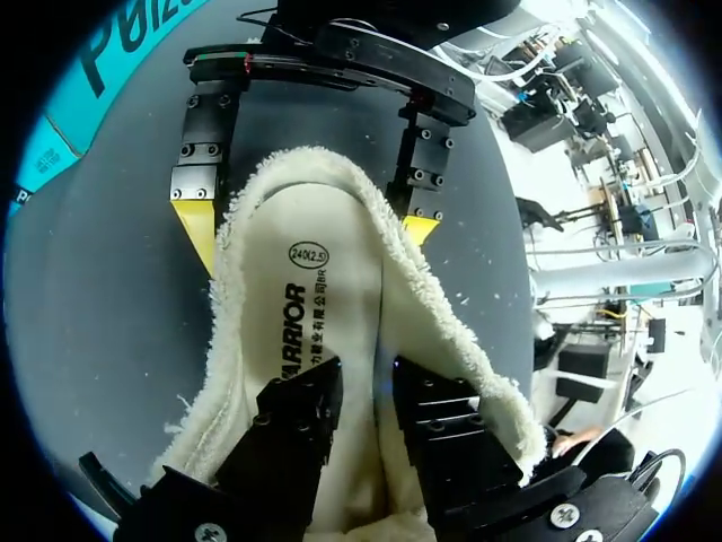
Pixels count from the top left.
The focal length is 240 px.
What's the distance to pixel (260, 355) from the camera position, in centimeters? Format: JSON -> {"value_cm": 9.2}
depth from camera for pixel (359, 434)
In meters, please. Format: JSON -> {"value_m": 0.100}
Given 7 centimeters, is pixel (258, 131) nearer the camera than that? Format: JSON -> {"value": false}
